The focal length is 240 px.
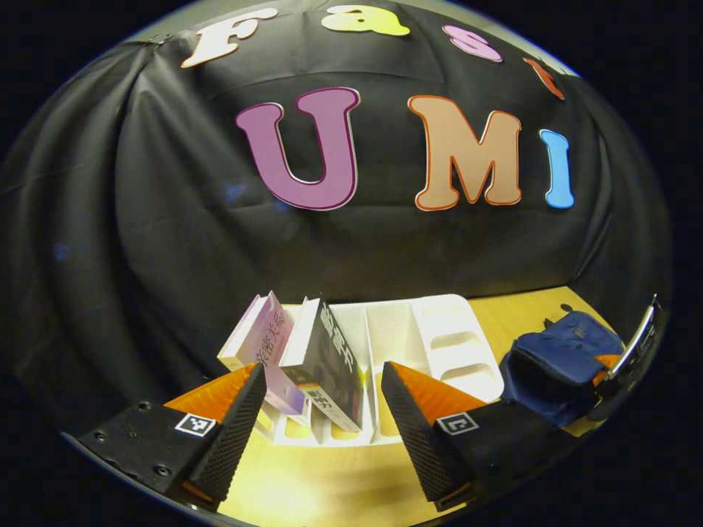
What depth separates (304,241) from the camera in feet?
1.639

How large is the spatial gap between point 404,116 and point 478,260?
16.94 inches

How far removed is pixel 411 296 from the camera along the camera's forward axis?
607 millimetres

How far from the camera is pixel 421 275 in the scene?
0.569 meters

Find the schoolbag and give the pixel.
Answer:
[563, 359]

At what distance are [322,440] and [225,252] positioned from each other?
1.613 feet

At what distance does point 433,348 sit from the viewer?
308 millimetres

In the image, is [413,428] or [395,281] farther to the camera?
[395,281]

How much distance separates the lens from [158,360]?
0.440 metres

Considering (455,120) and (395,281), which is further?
(395,281)

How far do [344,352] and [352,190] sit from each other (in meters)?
0.325

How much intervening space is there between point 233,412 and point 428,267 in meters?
0.543

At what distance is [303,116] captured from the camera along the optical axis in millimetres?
352

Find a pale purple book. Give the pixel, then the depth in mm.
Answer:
(266,344), 275 mm

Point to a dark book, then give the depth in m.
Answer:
(328,359), 0.269 m

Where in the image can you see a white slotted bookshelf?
[412,344]

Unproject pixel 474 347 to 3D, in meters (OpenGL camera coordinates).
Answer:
(0.180, -0.133, -0.284)

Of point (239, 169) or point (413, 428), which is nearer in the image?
point (413, 428)

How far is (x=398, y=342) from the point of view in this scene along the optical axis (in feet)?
1.397

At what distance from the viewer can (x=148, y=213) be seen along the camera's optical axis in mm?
384

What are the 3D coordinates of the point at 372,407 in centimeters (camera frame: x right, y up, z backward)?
(4.3, -27.6, -32.9)
